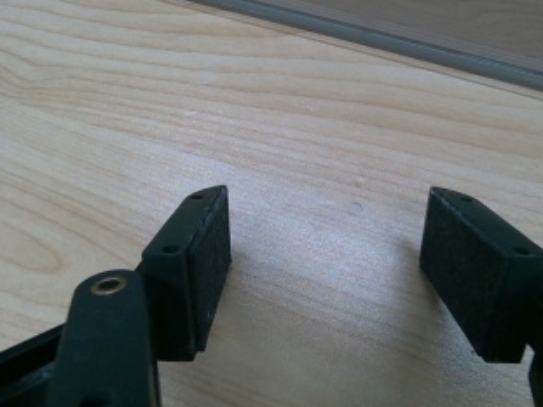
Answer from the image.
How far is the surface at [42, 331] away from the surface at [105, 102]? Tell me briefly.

8 cm or so.

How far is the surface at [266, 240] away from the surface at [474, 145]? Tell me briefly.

8 cm or so.

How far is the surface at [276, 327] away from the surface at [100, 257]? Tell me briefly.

5 cm or so.

